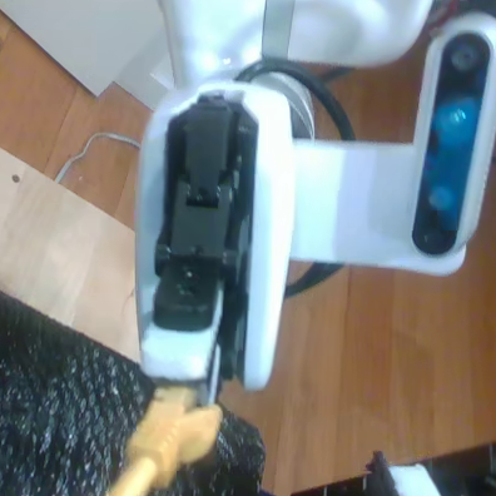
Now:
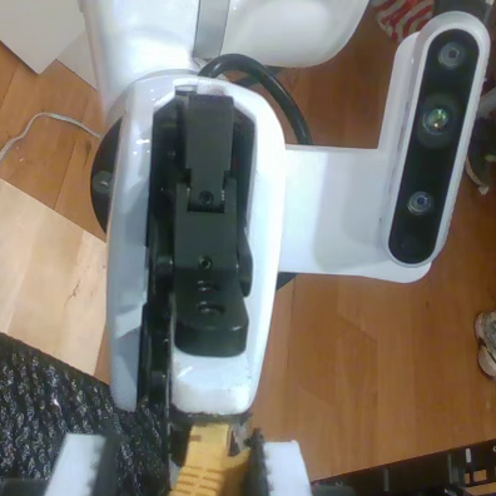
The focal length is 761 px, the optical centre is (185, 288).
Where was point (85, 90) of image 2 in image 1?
[142, 110]
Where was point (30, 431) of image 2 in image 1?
[92, 416]
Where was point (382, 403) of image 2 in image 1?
[439, 421]
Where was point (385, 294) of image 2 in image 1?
[441, 311]
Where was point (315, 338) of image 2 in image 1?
[368, 354]
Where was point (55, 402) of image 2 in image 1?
[114, 390]
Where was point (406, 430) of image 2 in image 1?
[463, 448]
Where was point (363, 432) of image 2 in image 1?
[419, 449]
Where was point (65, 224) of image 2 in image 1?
[123, 231]
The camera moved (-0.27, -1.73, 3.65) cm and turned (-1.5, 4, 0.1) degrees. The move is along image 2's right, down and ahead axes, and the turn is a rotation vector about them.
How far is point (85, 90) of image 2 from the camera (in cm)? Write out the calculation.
Match in image 1: (142, 110)
Lens distortion: small
With the camera's turn undone = (142, 110) rotated by (1.5, -4, -0.1) degrees = (88, 88)
Disparity in x = 88 - 85 = 3 px, too small to triangulate
Estimated depth: about 221.3 cm
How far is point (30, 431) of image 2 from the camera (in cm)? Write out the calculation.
Match in image 1: (92, 416)
Lens distortion: small
With the camera's turn undone = (92, 416) rotated by (1.5, -4, -0.1) degrees = (38, 397)
Disparity in y = 397 - 431 = -34 px
Pixels from centre = 397 - 288 = 109 px
Depth = (focal length * move down - pixels from centre * move ahead) / disparity = (761 * (-1.73) - 109 * 3.65) / (-34) = (-1316.53 - 397.85) / (-34) = -1714.38 / (-34) = 50.4 cm
